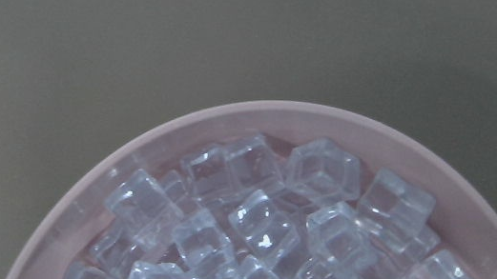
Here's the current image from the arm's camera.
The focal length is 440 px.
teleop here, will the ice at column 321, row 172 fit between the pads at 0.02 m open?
Nope
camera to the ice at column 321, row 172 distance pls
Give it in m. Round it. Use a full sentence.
Along the camera's viewing axis, the ice at column 321, row 172 is 0.19 m out.
